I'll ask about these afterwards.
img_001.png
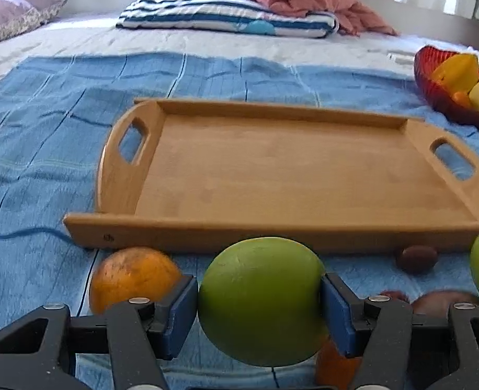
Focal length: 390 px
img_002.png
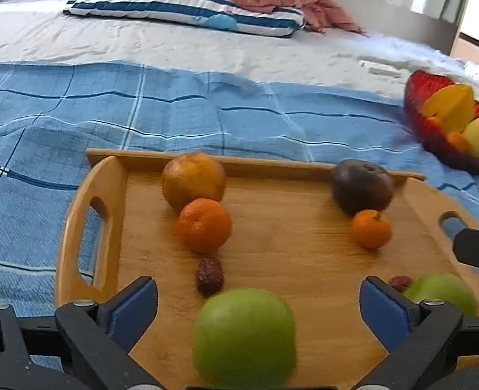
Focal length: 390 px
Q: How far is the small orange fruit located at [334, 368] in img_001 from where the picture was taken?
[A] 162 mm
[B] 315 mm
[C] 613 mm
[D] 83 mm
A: A
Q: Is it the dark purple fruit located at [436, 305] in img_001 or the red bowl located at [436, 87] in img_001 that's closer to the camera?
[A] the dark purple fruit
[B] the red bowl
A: A
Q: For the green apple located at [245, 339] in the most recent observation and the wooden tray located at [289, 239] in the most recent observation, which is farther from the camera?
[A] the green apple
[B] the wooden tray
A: B
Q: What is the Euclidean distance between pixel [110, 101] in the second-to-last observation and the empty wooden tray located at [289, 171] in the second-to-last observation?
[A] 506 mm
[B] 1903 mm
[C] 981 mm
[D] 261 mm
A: D
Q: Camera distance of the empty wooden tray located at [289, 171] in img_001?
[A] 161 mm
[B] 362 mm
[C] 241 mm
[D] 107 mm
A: B
